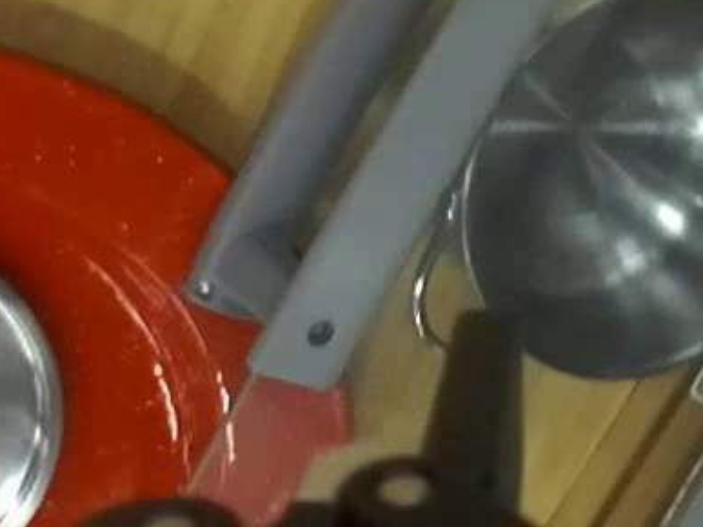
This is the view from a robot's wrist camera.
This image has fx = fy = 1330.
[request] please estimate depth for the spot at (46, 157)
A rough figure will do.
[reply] 37 centimetres
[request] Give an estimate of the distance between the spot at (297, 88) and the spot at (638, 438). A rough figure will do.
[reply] 18 centimetres
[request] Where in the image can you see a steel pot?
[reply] (653, 177)
